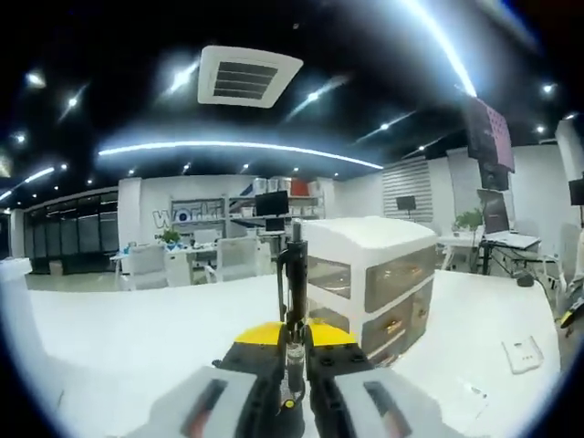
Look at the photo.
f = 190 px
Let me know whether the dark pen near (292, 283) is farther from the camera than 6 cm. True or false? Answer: True
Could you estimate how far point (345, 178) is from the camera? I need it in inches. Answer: ~234.3 in
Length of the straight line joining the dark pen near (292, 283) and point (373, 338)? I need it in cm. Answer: ~19.0 cm
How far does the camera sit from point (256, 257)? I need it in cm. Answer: ~200.1 cm
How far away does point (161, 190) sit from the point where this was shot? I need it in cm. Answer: ~412.4 cm
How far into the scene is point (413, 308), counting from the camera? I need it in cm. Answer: ~26.1 cm
